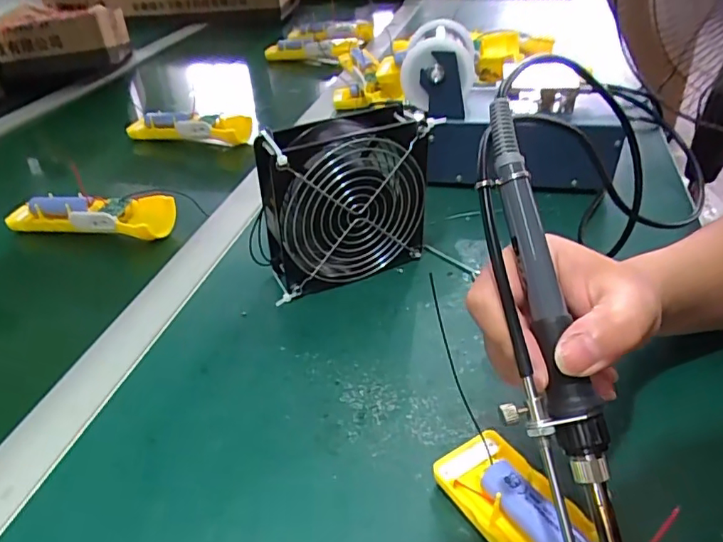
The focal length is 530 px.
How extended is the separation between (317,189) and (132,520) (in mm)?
224

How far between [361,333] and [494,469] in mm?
147

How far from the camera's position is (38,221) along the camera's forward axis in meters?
0.494

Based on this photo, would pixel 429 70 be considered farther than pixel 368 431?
Yes

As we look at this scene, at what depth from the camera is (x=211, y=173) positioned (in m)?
0.662

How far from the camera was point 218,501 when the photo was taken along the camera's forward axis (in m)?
0.282

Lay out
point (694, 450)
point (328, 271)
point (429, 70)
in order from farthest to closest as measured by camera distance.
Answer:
point (429, 70) > point (328, 271) > point (694, 450)

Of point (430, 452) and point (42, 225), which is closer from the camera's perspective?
point (430, 452)

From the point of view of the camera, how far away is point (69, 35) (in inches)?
31.35

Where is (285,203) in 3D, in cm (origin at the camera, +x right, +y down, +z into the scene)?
(-5.2, -4.6, 35.9)

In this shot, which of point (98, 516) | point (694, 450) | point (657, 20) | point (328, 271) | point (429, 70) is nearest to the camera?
point (98, 516)

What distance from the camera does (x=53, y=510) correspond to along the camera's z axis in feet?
0.895

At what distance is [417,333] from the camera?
0.376 m

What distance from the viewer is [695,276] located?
0.964 feet

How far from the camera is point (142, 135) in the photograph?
2.212 ft

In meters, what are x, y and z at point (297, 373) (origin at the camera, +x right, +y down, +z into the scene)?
(-0.043, 0.068, 0.352)

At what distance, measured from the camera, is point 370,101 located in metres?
0.628

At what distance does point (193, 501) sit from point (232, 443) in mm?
38

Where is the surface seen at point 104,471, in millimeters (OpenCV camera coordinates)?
(-144, 113, 291)

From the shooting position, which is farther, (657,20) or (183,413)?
(657,20)

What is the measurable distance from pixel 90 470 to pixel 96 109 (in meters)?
0.633

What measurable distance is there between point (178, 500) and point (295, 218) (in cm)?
19.0

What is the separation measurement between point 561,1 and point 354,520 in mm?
1107
